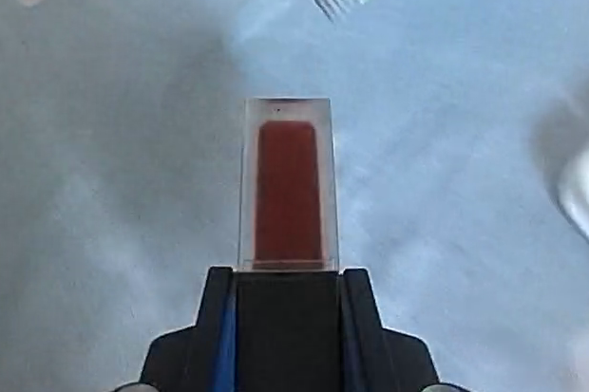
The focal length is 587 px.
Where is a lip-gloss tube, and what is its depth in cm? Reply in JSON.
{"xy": [287, 193], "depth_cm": 11.8}
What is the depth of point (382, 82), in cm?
17.7
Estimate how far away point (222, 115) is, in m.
0.177
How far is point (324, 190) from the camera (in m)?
0.119
